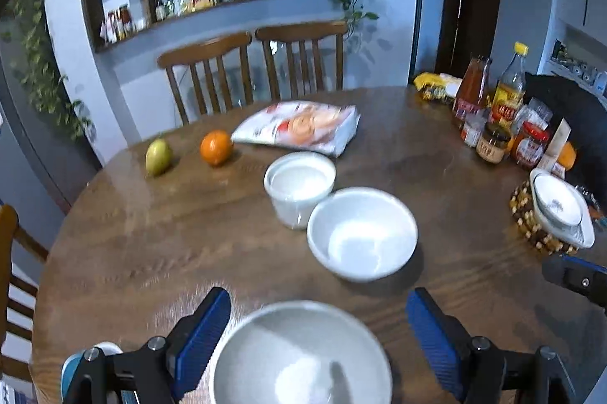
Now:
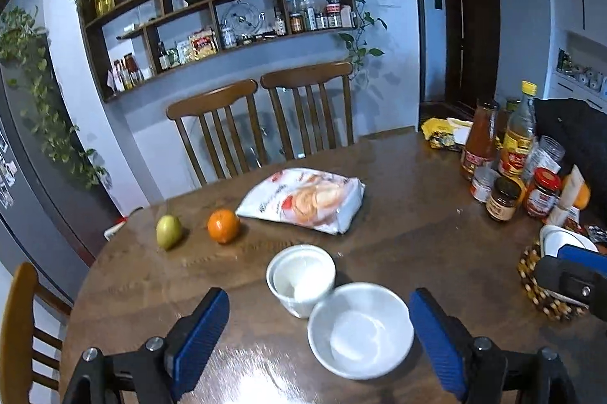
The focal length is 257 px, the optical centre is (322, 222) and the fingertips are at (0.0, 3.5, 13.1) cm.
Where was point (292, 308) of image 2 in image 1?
[288, 214]
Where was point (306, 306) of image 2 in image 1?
[304, 210]
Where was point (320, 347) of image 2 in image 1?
[319, 244]
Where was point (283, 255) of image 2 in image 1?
[281, 163]
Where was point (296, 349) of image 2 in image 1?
[291, 258]
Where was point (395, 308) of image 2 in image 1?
[394, 213]
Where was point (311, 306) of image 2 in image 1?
[310, 208]
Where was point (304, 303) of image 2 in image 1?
[303, 205]
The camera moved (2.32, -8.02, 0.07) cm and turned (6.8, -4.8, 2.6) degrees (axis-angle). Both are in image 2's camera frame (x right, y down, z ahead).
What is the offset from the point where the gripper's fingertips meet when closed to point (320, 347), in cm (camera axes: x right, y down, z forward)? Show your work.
In image 1: (319, 244)
Lens distortion: too large to triangulate
Depth by eye ≈ 26.7 cm
Right of the camera ≈ -0.2 cm
Down from the camera ≈ 14.2 cm
From the fingertips = (right, down, depth) - fingertips = (-0.2, 14.2, 26.7) - (0.0, 3.5, 13.1) = (-0.2, 10.7, 13.6) cm
Would closing now pinch that exact spot? no
